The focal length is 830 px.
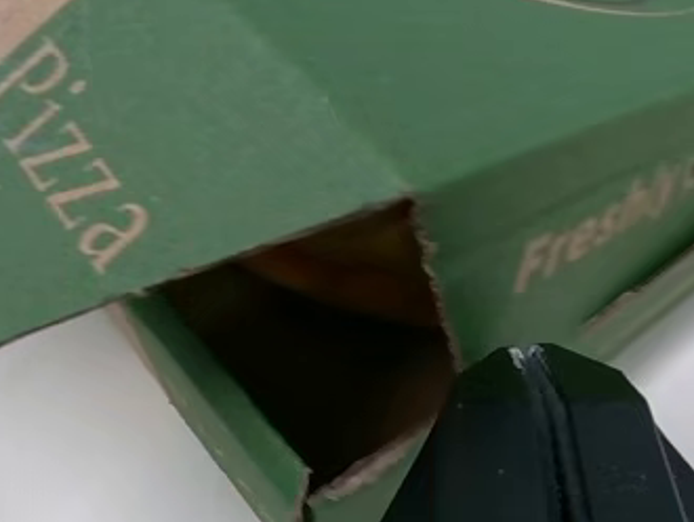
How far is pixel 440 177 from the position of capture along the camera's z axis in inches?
3.02

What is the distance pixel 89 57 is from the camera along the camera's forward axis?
0.094m

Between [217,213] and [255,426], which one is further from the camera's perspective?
[255,426]

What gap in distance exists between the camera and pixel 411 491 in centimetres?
7.2

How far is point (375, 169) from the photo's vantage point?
0.076 metres

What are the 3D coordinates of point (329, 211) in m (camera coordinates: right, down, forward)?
(-0.002, -0.004, 0.077)

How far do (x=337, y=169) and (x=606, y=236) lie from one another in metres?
0.051

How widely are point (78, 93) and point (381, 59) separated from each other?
0.032m

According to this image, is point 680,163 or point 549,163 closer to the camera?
point 549,163

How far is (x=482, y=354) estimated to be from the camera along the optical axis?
0.346 feet

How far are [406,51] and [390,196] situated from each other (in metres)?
0.025

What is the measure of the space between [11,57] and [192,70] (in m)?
0.023

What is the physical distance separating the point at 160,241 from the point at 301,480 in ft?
0.124

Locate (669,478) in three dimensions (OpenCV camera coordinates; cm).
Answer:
(2.7, 1.8, 6.5)

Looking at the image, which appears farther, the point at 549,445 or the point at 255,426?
the point at 255,426

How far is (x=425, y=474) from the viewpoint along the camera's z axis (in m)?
0.073

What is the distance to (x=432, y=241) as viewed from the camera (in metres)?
0.081

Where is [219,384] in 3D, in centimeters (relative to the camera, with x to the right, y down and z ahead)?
(-1.7, 1.7, 11.4)

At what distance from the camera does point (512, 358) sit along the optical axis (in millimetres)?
94

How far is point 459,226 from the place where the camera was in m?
0.083

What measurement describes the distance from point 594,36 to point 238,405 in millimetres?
68
